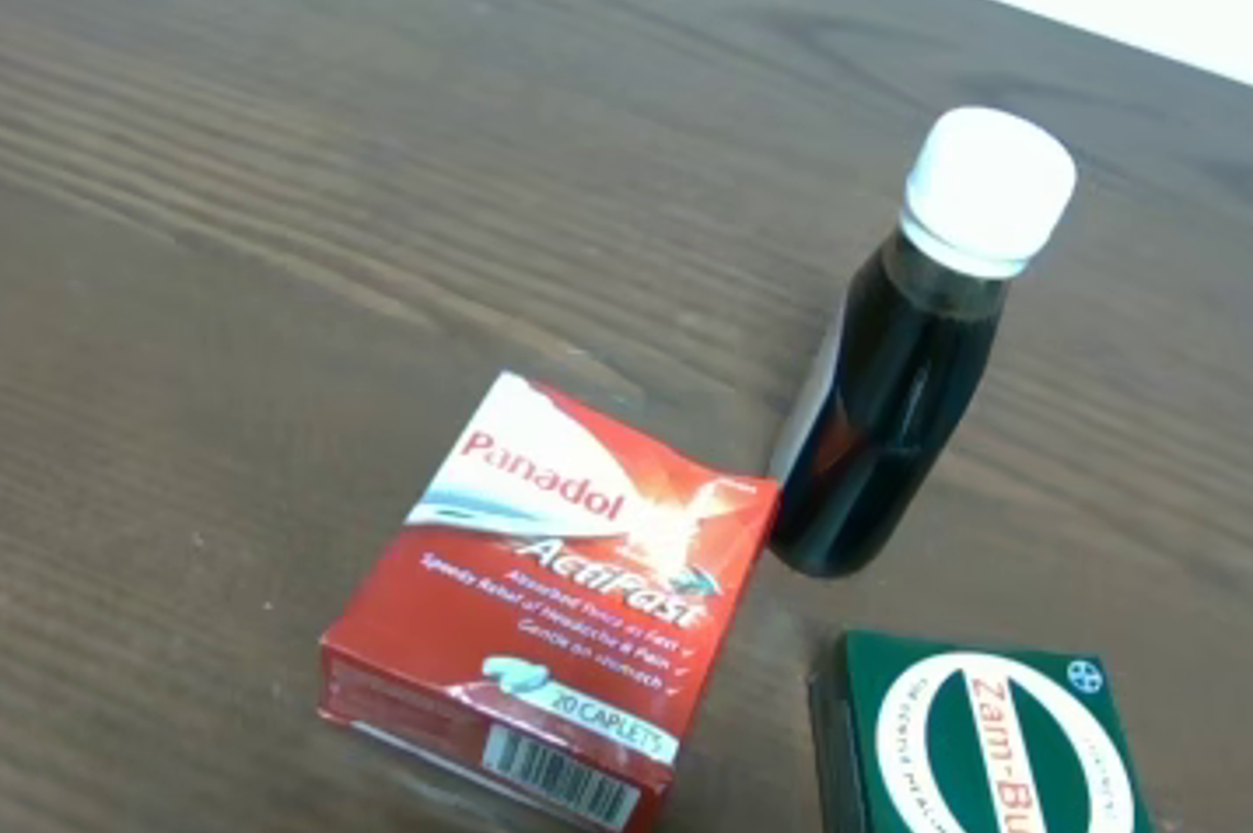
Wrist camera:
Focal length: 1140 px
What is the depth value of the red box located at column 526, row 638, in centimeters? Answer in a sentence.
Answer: Measured from the camera, the red box located at column 526, row 638 is 22.3 cm away.
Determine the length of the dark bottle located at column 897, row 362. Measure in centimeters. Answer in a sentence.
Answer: The span of the dark bottle located at column 897, row 362 along its longest direction is 11.4 cm.
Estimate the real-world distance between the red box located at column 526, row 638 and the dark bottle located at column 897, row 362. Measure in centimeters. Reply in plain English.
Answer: Straight-line distance, the red box located at column 526, row 638 to the dark bottle located at column 897, row 362: 9.7 cm.
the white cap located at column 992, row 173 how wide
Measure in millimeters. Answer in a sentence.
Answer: Edge to edge, the white cap located at column 992, row 173 spans 30 mm.
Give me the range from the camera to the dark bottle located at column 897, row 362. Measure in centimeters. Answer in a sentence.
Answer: The camera is separated from the dark bottle located at column 897, row 362 by 24.1 cm.
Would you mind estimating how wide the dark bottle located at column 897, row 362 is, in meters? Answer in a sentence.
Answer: The dark bottle located at column 897, row 362 is roughly 0.033 m across.
